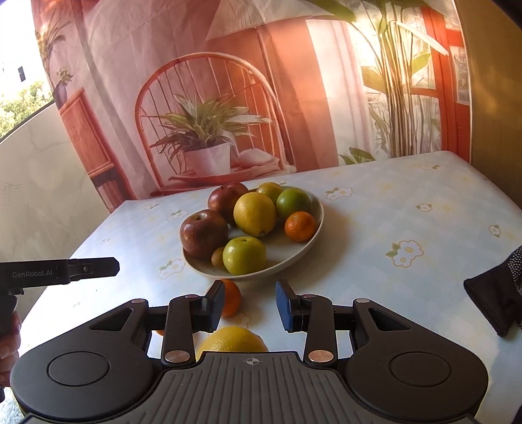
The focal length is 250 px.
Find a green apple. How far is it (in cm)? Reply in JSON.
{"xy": [243, 253], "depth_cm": 25.8}
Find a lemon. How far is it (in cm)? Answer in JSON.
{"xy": [254, 209], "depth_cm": 30.5}
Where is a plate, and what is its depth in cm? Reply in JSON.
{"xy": [280, 245], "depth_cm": 31.1}
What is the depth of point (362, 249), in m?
0.264
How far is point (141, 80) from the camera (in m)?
0.524
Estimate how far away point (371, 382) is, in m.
0.044
